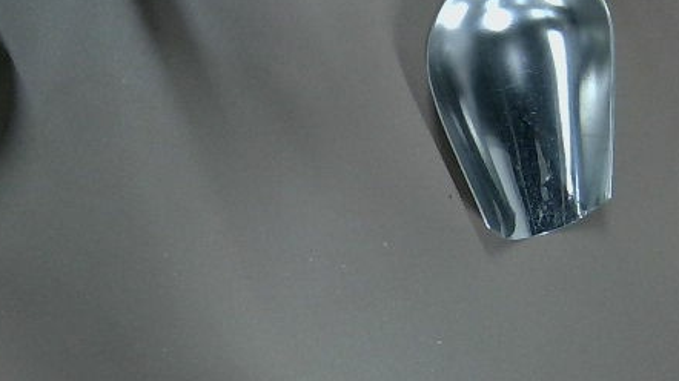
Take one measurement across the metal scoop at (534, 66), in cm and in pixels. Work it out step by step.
Physical size ≈ 9.4 cm
Edge pixels: (429, 66), (612, 66)
Size in pixels = 612 − 429 = 183 px
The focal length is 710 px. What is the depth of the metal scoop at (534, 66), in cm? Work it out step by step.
Depth = focal length × physical size ÷ size in pixels = 710 × 9.4 ÷ 183 = 36.5 cm
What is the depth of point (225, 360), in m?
0.406
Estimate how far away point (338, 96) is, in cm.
40.1
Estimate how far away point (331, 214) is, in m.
0.403
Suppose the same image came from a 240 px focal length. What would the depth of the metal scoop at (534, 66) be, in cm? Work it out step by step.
Depth = focal length × physical size ÷ size in pixels = 240 × 9.4 ÷ 183 = 12.3 cm
